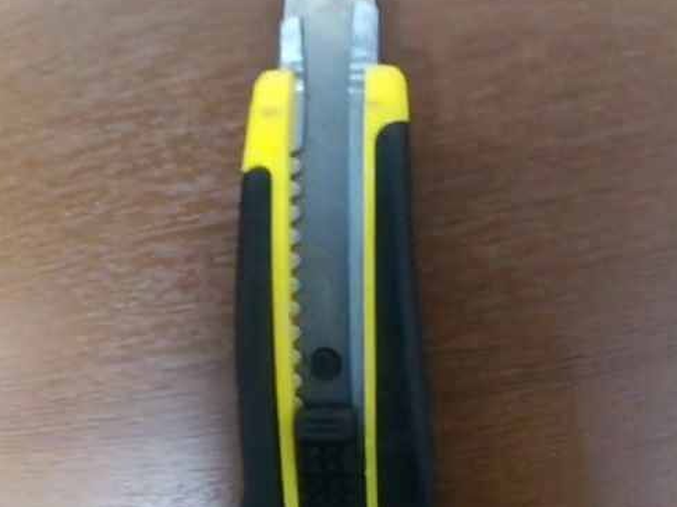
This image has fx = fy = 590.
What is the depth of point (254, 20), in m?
0.111
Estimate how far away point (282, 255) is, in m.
0.097
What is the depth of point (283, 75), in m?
0.102
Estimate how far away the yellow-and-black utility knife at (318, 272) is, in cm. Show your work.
Physical size ≈ 3.0 cm
Edges: (236, 275), (413, 270)
Size in pixels = √((413 − 236)² + (275 − 270)²) = 177 px
Depth = focal length × physical size / size in pixels = 590 × 3.0 / 177 = 10.0 cm
